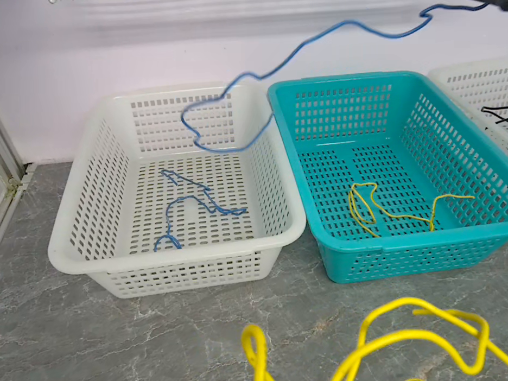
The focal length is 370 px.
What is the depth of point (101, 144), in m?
0.528
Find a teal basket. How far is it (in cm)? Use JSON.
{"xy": [376, 127], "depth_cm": 65.0}
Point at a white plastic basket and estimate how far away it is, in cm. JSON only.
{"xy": [109, 224], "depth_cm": 48.5}
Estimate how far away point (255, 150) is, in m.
0.567
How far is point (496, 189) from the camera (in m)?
0.448
